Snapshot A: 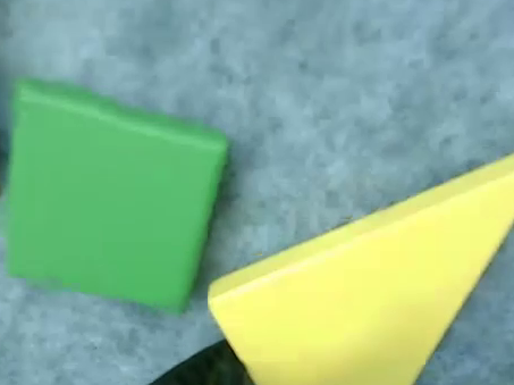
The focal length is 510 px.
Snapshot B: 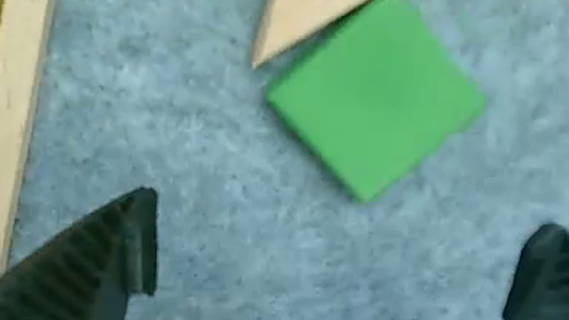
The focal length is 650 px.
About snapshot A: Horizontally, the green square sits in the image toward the left.
